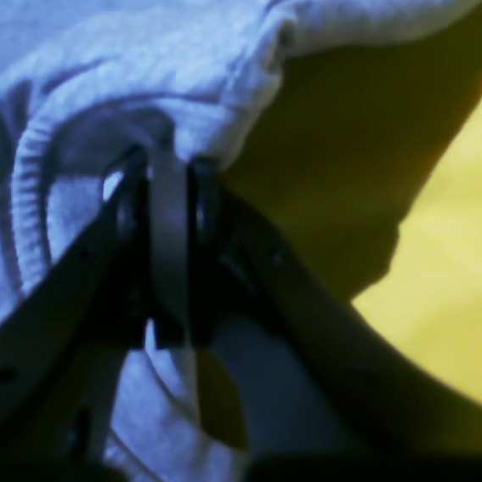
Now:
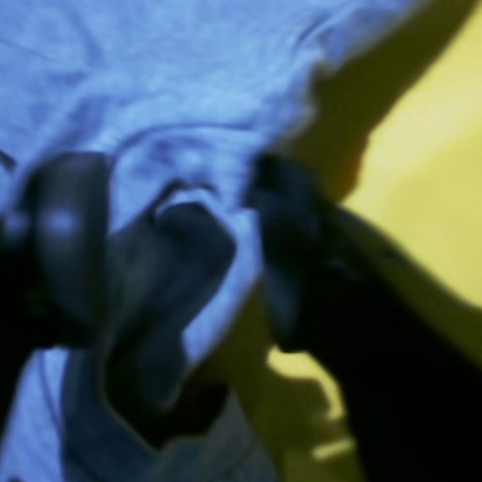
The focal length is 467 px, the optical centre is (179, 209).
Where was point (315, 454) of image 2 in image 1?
out of view
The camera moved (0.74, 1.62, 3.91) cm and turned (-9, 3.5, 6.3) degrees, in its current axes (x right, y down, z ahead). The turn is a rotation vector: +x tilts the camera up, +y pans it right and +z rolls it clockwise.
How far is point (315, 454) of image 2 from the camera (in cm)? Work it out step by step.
In image 1: out of view, so can't triangulate
Estimated depth ≈ 13.7 cm
